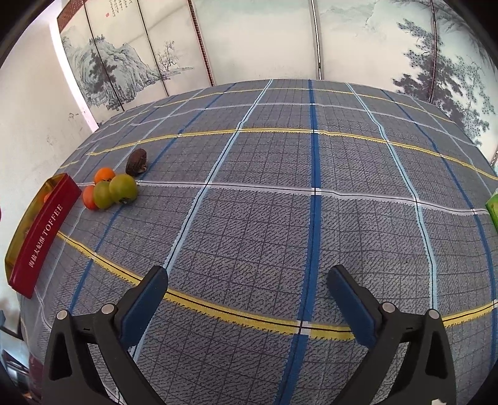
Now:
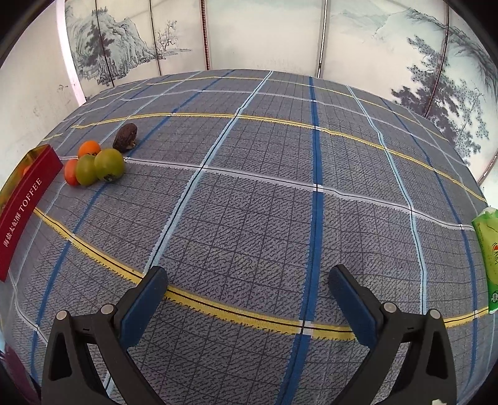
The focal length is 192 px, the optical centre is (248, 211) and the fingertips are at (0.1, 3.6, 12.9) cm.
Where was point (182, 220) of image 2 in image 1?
[190, 234]
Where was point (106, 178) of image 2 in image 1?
[122, 201]
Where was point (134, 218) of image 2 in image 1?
[149, 235]
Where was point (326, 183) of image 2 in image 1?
[325, 186]
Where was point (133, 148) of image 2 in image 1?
[145, 171]
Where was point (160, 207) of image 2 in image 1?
[170, 223]
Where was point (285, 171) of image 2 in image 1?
[284, 179]
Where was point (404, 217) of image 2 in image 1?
[408, 209]
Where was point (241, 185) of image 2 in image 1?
[242, 197]
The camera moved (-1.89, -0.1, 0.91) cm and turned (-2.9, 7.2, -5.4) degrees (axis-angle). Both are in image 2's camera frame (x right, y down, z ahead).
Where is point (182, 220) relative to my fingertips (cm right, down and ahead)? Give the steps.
In image 1: (190, 234)
Lens distortion: small
Corrected for the turn = (190, 234) rotated by (2.9, -7.2, 5.4) degrees = (161, 218)
Parallax in x = 161 − 182 = -21 px
Pixels from centre = 161 − 248 = -87 px
Depth = (focal length × move right − pixels from centre × move ahead) / parallax = (192 × (-1.89) − (-87) × 0.91) / (-21) = (-362.88 − (-79.17)) / (-21) = -283.71 / (-21) = 13.5 cm
Right of the camera ≈ -4.8 cm
Down from the camera ≈ 0.7 cm
Offset = (right, down, depth) − fingertips = (-4.8, 0.7, 13.5) − (0.1, 3.6, 12.9) = (-4.9, -2.9, 0.6) cm
Between the fingers? no
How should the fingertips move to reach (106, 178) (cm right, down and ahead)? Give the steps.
In image 1: (122, 201)
Lens distortion: too large to triangulate
Depth ≈ 15.1 cm
Right of the camera ≈ -14.1 cm
Down from the camera ≈ -3.4 cm
Offset = (right, down, depth) − fingertips = (-14.1, -3.4, 15.1) − (0.1, 3.6, 12.9) = (-14.2, -7.0, 2.2) cm
Between the fingers? no
